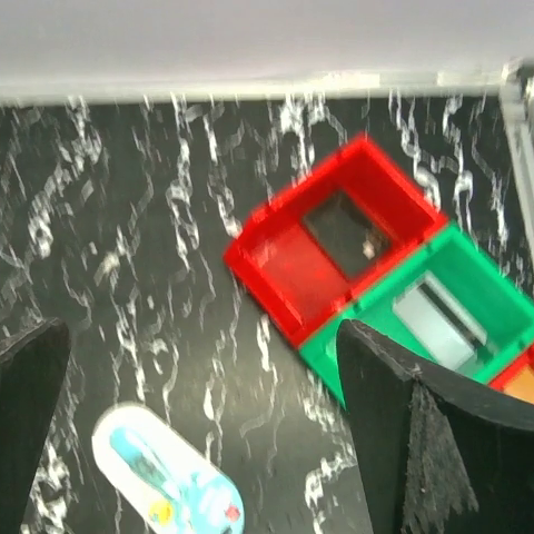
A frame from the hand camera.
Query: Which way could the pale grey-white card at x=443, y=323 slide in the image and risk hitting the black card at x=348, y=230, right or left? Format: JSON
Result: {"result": "left"}
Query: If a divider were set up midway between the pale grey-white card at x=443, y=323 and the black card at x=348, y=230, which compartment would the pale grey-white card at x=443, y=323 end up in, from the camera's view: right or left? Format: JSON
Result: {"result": "right"}
